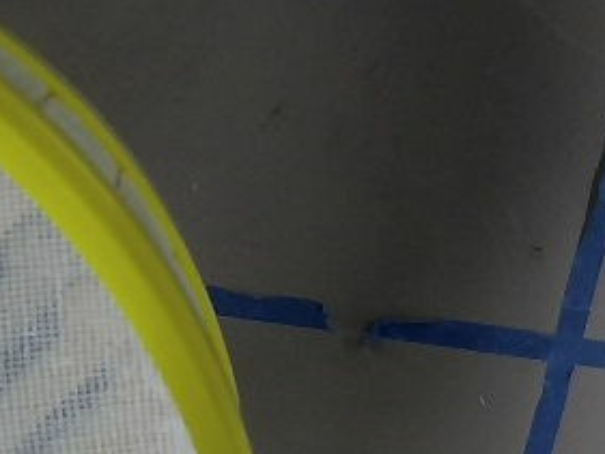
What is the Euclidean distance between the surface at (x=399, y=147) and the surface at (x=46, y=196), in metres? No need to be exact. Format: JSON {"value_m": 0.22}
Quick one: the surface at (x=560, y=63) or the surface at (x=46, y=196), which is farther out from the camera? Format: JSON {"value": "surface at (x=560, y=63)"}
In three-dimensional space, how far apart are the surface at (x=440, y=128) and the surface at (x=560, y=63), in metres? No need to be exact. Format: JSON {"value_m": 0.04}
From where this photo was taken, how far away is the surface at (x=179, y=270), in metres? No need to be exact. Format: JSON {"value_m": 0.14}
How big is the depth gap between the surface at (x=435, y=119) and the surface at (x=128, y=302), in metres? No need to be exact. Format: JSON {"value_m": 0.20}
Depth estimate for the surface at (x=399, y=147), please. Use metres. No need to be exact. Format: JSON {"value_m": 0.33}
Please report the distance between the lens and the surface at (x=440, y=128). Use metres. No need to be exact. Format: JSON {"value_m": 0.33}
